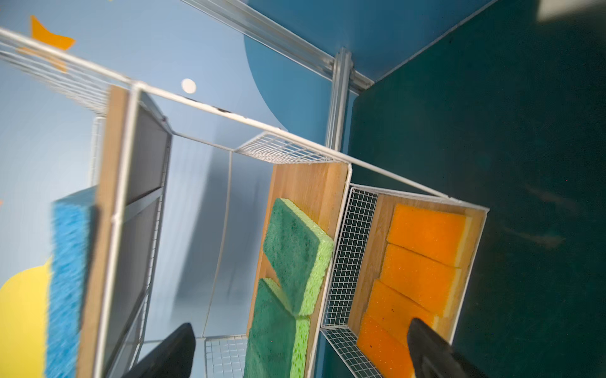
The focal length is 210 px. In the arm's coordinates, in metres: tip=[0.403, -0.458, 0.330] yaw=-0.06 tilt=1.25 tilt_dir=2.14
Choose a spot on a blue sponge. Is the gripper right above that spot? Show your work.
Blue sponge: at (74, 211)
Going straight down, the gripper lands at: (544, 304)
Gap right in the image ≈ -0.060 m
Gap up in the image ≈ 0.049 m
Image right, in the arm's axes = (cos(yaw), sin(yaw)) = (cos(-0.06), sin(-0.06)) = (0.998, -0.060)
Image up, in the arm's axes = (-sin(yaw), cos(yaw)) = (0.060, 0.998)
Move = gap right · image right + gap up · image up = -0.060 · (0.998, -0.060) + 0.049 · (0.060, 0.998) = (-0.057, 0.053) m
New position = tip + move = (0.403, -0.458) + (-0.057, 0.053) = (0.346, -0.405) m
Length of the move = √((-0.057)² + 0.053²) = 0.078 m
Lined up (within 0.02 m)? 0.078 ≥ 0.02, so no
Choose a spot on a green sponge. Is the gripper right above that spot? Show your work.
Green sponge: at (297, 246)
Going straight down, the gripper lands at: (544, 304)
Gap right in the image ≈ -0.093 m
Gap up in the image ≈ 0.052 m
Image right, in the arm's axes = (cos(yaw), sin(yaw)) = (cos(-0.06), sin(-0.06)) = (0.998, -0.060)
Image up, in the arm's axes = (-sin(yaw), cos(yaw)) = (0.060, 0.998)
Move = gap right · image right + gap up · image up = -0.093 · (0.998, -0.060) + 0.052 · (0.060, 0.998) = (-0.090, 0.057) m
New position = tip + move = (0.403, -0.458) + (-0.090, 0.057) = (0.313, -0.401) m
Length of the move = √((-0.090)² + 0.057²) = 0.107 m
Lined up (within 0.02 m)? 0.107 ≥ 0.02, so no
